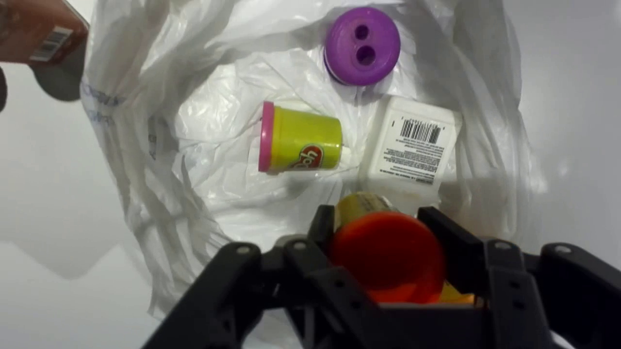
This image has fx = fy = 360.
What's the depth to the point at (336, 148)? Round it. 25 cm
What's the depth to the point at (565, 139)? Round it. 29 cm
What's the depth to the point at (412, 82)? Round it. 27 cm
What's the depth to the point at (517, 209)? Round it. 24 cm
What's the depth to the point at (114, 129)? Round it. 21 cm
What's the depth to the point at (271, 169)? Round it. 25 cm
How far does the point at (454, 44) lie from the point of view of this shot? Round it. 23 cm
